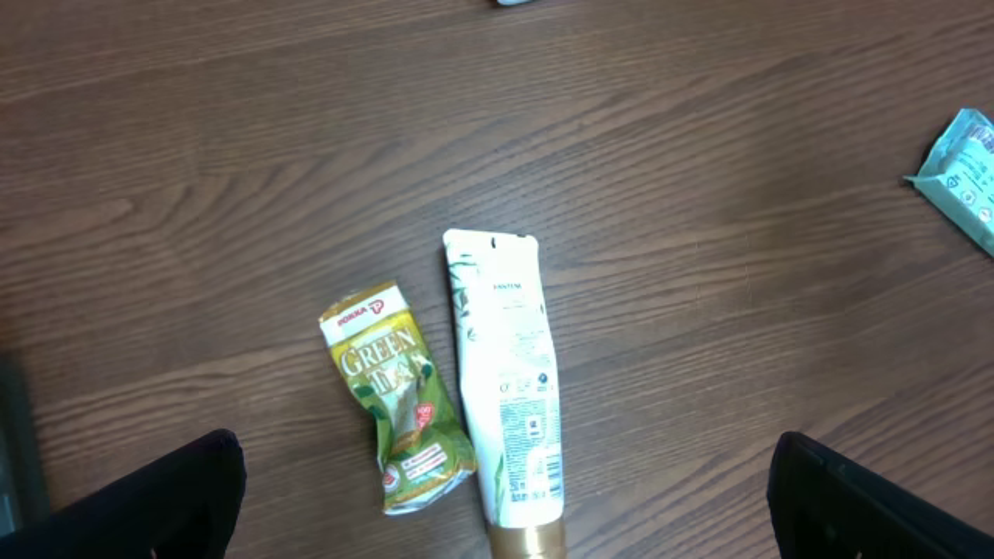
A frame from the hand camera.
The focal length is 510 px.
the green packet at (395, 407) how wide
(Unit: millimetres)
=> 48
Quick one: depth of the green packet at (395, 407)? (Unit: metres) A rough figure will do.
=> 0.30
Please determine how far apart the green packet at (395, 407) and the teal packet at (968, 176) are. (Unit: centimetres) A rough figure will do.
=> 48
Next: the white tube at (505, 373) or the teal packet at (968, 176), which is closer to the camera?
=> white tube
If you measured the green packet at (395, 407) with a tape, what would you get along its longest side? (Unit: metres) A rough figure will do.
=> 0.13
